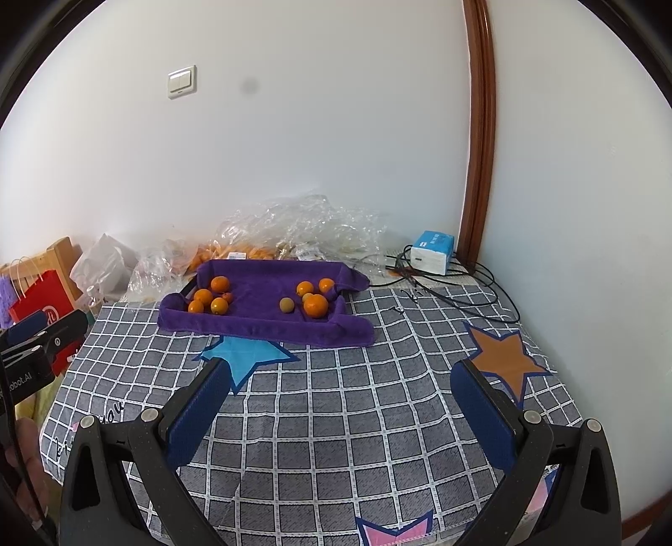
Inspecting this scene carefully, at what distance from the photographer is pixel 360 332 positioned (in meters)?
0.395

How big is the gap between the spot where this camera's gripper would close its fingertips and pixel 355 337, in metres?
0.270

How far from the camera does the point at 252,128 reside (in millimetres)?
538

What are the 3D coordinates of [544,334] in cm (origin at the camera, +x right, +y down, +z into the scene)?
(42.5, 10.1, 41.1)

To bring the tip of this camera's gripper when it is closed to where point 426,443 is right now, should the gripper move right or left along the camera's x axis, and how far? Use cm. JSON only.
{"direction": "right", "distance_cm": 9.9}

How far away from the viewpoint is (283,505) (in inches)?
7.56

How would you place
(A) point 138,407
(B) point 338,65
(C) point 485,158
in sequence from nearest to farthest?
(A) point 138,407
(B) point 338,65
(C) point 485,158

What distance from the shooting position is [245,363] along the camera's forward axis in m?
0.362

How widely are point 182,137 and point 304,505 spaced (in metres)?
0.806

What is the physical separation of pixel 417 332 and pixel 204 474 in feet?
1.232

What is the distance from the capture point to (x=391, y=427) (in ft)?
0.896

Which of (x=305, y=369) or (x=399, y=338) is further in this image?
(x=399, y=338)

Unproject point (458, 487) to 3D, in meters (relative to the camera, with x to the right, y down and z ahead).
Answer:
(0.128, 0.220, 0.196)

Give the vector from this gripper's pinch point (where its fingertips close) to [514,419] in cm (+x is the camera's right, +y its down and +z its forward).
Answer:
(5.5, 0.7, -6.7)

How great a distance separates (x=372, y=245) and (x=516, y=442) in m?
0.599

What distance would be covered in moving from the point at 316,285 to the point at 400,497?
415 millimetres

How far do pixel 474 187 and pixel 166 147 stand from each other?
0.869 metres

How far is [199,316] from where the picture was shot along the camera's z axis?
1.300 ft

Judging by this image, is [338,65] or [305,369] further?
[338,65]

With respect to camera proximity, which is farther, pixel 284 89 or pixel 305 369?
pixel 284 89

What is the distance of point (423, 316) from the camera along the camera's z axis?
1.486 ft

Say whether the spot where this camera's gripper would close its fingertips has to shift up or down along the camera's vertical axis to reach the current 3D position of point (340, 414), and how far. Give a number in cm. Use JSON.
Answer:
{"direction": "down", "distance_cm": 12.2}

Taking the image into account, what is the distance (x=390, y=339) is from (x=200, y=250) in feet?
1.728

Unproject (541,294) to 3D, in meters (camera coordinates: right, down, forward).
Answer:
(0.423, 0.017, 0.427)

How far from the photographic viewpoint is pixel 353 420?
0.285 m

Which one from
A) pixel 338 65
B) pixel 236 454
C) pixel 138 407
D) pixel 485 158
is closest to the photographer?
pixel 236 454

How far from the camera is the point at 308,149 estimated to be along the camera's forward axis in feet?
1.915
